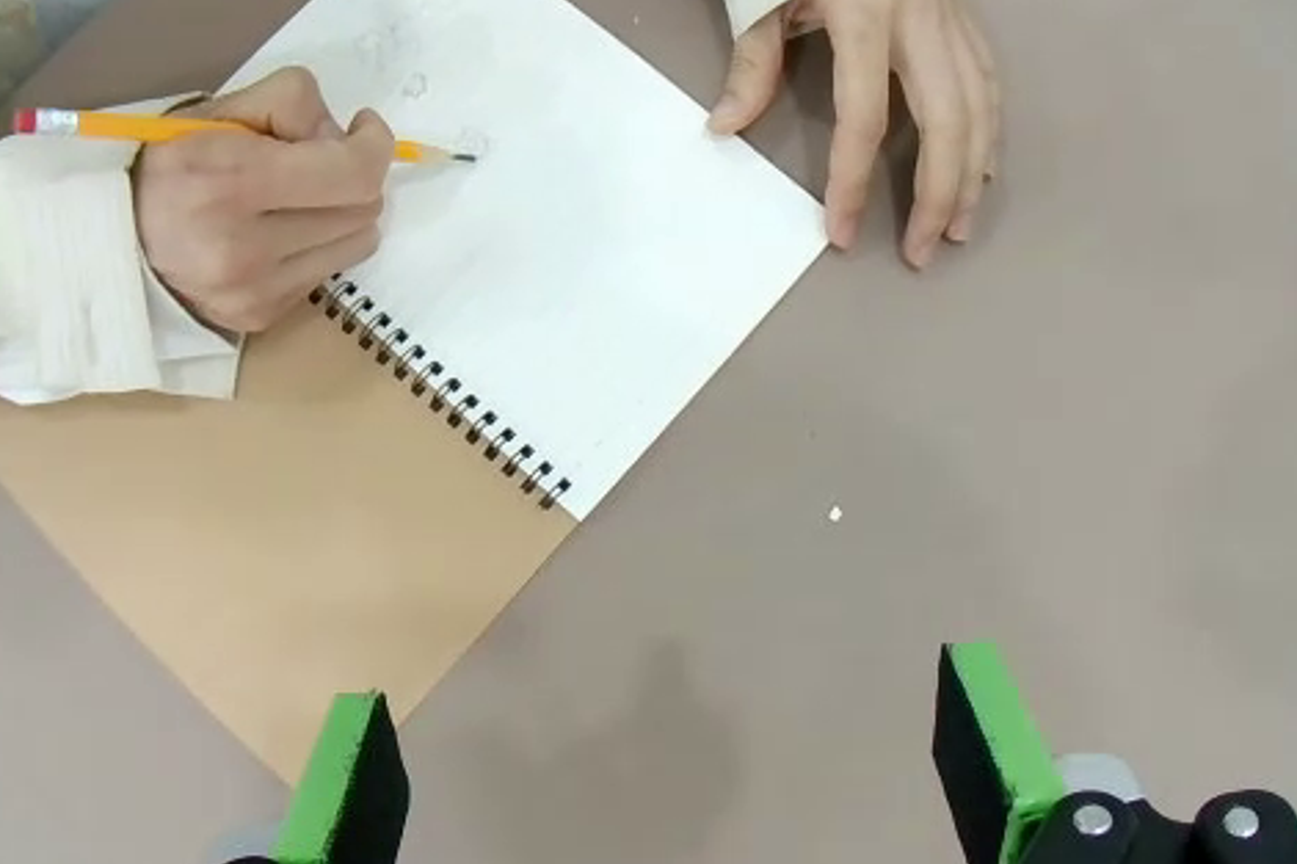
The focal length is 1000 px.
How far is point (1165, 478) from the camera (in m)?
0.332
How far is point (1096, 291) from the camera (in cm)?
34.1
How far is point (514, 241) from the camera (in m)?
0.345
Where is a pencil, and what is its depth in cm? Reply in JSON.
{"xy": [114, 117], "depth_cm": 27.4}
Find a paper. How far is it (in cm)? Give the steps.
Location: (580, 274)
Edge pixels: (380, 330), (631, 51)
Size in pixels = √((631 - 380)² + (330 - 51)²) = 375 px
Physical size ≈ 13.7 cm
Distance = focal length · physical size / size in pixels = 1000 · 13.7 / 375 = 36.5 cm
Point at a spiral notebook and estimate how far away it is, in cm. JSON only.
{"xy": [310, 536], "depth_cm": 33.4}
